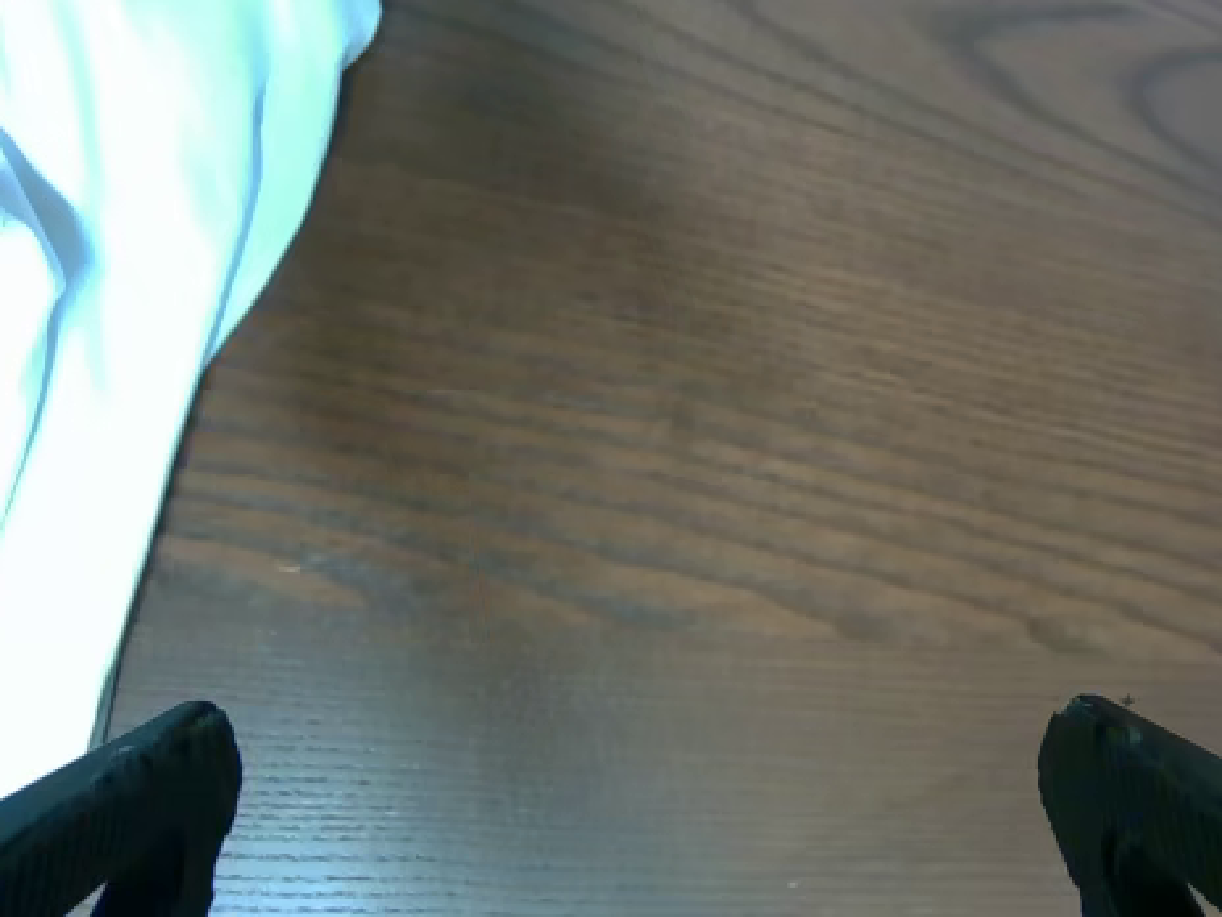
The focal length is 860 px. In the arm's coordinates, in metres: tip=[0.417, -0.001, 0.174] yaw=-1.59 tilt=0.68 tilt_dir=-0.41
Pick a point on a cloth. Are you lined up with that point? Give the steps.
Cloth: at (61, 164)
Where the gripper would land if it went straight down: (468, 641)
Error right in the image ≈ -0.113 m
Error up in the image ≈ 0.125 m
Image right, in the arm's axes = (cos(yaw), sin(yaw)) = (cos(-1.59), sin(-1.59)) = (-0.019, -1.000)
Image up, in the arm's axes = (-sin(yaw), cos(yaw)) = (1.000, -0.019)
Move = error right × image right + error up × image up = -0.113 × (-0.019, -1.000) + 0.125 × (1.000, -0.019) = (0.127, 0.111) m
Target = tip + move = (0.417, -0.001) + (0.127, 0.111) = (0.544, 0.110) m
Distance to move = √(0.127² + 0.111²) = 0.169 m
Lined up (within 0.02 m)? 0.169 ≥ 0.02, so no
